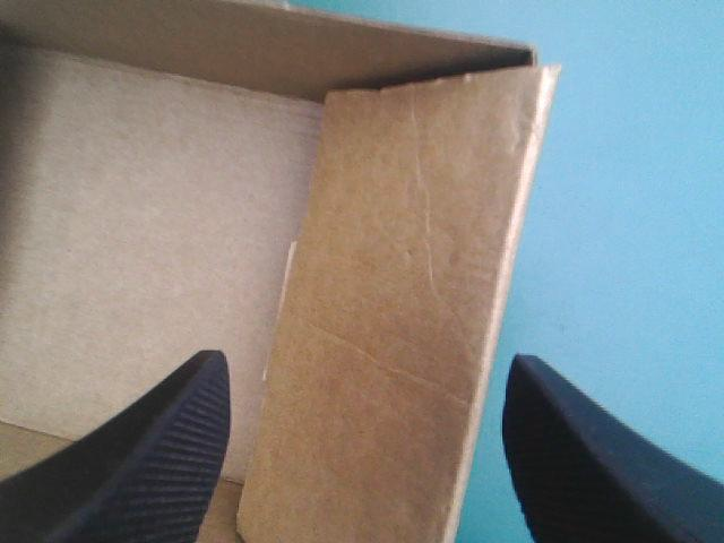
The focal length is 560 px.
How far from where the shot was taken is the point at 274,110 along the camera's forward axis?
0.820 ft

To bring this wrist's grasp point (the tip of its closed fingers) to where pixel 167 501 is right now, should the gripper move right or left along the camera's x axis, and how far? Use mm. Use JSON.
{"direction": "left", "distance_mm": 32}

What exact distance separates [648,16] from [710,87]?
0.039 m

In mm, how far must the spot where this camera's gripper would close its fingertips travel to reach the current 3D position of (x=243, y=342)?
142

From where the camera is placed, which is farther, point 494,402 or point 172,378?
point 494,402

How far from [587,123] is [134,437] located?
0.219m

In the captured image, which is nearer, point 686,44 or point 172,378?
point 172,378

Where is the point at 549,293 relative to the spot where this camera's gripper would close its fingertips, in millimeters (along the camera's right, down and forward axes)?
(80, -11, 121)

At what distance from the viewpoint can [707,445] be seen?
0.238 m

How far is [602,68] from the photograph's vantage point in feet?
0.782

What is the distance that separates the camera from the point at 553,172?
0.794 ft

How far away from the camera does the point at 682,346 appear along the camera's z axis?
0.782ft

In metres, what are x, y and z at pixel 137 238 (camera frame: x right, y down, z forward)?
(-0.102, -0.003, 0.257)

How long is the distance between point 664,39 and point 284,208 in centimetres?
17.6

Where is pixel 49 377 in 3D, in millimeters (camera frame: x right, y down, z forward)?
(-144, 61, 261)

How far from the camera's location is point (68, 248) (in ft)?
0.854

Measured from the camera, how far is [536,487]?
103mm

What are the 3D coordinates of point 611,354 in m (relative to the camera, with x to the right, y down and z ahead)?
(0.107, 0.047, 0.241)

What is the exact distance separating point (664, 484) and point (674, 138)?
0.202m

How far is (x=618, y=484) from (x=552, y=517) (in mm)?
27

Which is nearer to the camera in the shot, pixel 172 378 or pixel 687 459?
pixel 172 378

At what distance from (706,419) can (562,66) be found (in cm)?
16.1

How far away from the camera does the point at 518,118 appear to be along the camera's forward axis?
0.442 ft

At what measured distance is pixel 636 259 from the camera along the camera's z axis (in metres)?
0.239

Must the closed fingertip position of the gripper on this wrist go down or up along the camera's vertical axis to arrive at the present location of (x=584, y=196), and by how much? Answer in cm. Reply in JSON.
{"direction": "up", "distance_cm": 5.3}
